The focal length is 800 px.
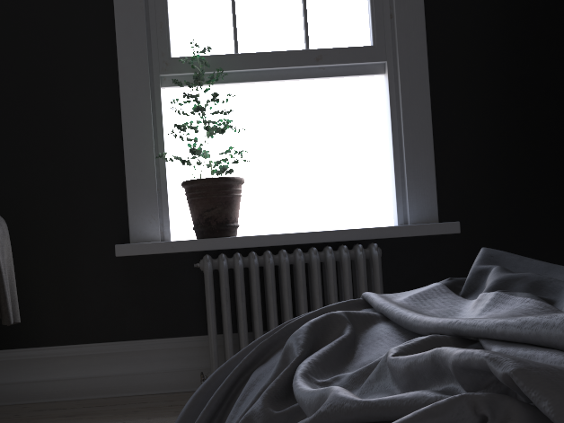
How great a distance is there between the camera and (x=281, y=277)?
458 cm

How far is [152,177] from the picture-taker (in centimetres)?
466

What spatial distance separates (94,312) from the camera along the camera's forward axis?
4.73 meters

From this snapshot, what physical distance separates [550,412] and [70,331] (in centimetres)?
421

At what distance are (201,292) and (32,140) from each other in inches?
53.9

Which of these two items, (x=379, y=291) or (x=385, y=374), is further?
(x=379, y=291)

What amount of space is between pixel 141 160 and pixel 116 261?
2.09ft

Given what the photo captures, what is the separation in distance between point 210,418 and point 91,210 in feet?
9.56

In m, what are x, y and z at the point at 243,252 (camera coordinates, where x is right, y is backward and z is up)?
(-0.23, -4.84, -0.25)

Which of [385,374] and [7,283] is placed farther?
[7,283]

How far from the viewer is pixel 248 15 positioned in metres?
4.82

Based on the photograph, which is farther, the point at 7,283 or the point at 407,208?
the point at 407,208

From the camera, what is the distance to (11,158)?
15.4 feet

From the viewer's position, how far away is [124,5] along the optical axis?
4.68 m

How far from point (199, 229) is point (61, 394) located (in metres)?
1.30

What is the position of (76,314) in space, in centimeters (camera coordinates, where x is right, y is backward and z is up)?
(-124, -471, -62)

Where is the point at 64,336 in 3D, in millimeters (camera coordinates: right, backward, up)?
(-1312, -4701, -752)

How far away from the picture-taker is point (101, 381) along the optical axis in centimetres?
468

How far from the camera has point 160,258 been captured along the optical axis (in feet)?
15.7

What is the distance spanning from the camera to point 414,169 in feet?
15.9

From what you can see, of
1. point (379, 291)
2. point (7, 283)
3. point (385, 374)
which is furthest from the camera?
point (379, 291)

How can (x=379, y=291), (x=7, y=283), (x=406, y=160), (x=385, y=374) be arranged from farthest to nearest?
1. (x=406, y=160)
2. (x=379, y=291)
3. (x=7, y=283)
4. (x=385, y=374)

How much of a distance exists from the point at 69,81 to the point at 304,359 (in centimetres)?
358
